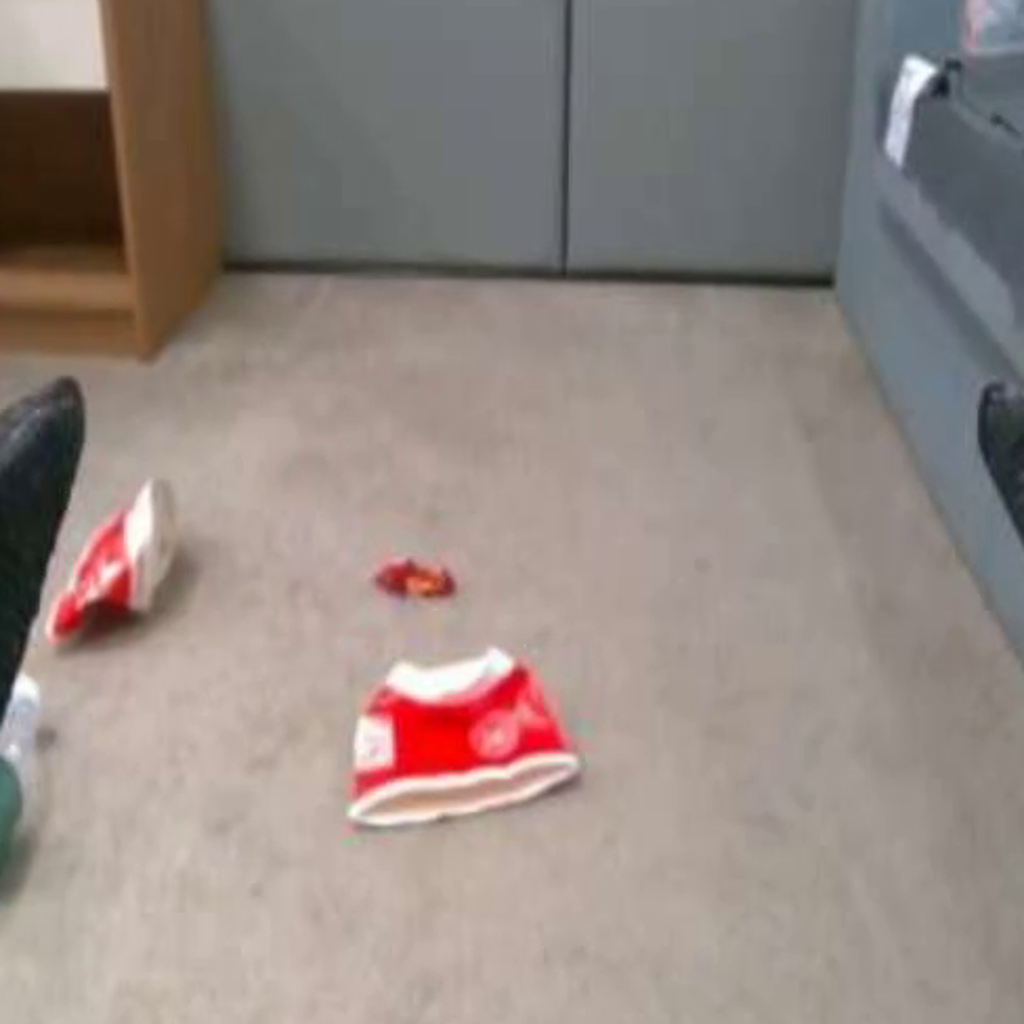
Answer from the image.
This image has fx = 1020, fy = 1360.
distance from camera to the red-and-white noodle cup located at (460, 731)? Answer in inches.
Close to 29.7 in.
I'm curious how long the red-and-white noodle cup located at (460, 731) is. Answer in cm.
close to 15.6 cm
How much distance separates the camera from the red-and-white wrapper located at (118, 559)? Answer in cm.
The camera is 90.4 cm from the red-and-white wrapper located at (118, 559).
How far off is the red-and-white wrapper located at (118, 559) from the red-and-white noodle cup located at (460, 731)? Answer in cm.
Approximately 34.4 cm.
